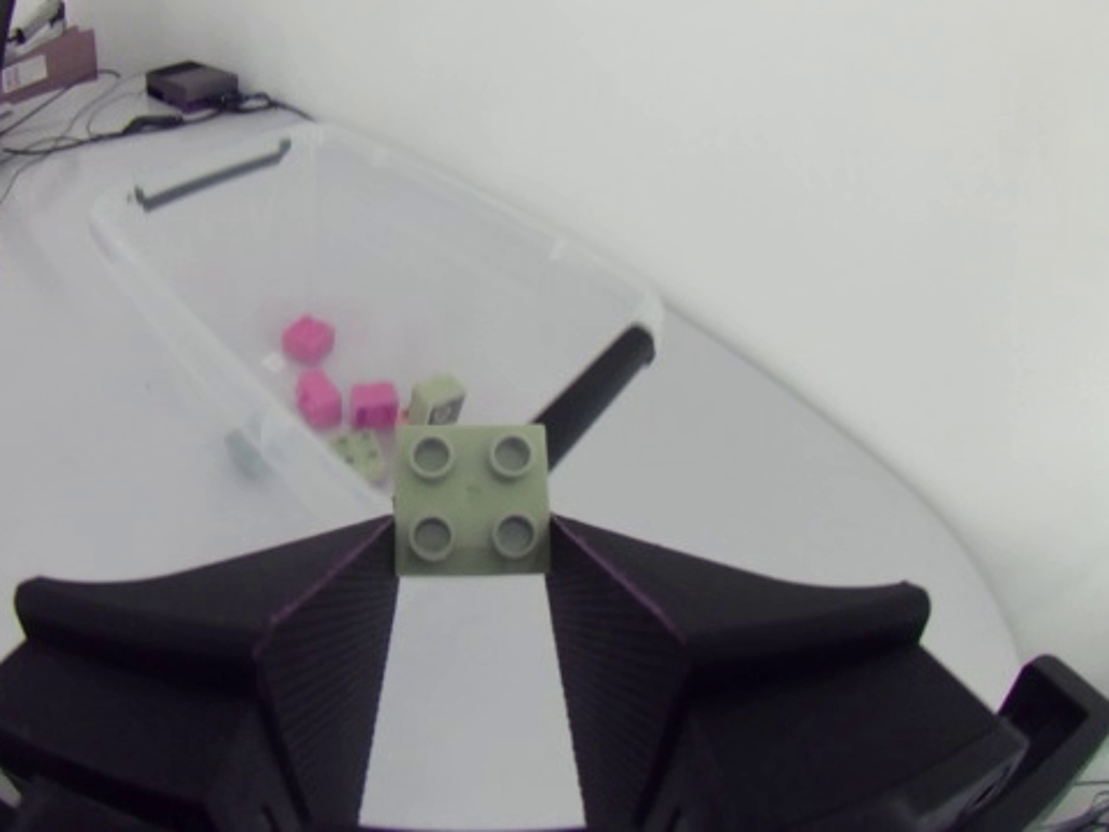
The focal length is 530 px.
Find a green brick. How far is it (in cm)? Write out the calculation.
Pixel: (472, 511)
Edge pixels: (396, 500), (546, 500)
Size in pixels = 546 − 396 = 150 px
Real size ≈ 2.9 cm
Depth = focal length × real size / size in pixels = 530 × 2.9 / 150 = 10.2 cm
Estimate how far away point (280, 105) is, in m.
0.814
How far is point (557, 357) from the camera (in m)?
0.302
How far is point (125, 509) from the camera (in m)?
0.292
